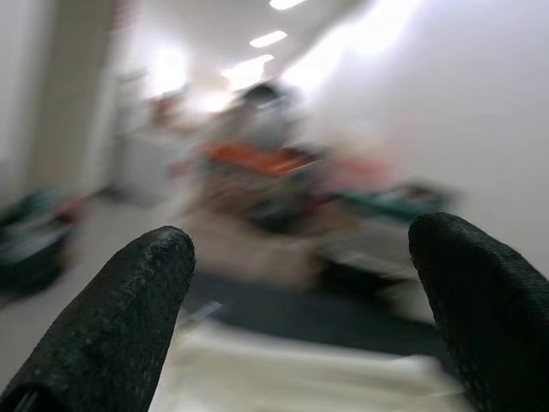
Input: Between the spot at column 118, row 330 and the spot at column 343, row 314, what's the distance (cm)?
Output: 82 centimeters
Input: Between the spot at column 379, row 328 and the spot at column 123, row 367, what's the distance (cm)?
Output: 83 centimeters
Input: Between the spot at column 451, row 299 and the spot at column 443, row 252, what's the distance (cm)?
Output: 1 centimeter
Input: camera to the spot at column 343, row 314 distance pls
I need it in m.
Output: 0.83 meters
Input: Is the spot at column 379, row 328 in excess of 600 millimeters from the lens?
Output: Yes
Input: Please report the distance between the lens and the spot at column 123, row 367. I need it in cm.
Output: 6 centimeters
